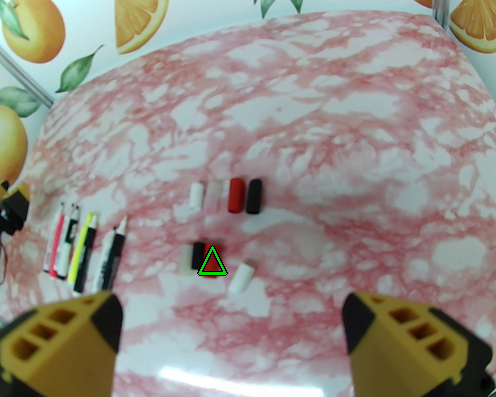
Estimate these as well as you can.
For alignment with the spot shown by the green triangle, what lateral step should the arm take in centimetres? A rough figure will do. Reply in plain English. Roughly 2 cm to the left.
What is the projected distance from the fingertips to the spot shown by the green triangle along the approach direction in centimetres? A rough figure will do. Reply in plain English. 14 cm from the fingertips.
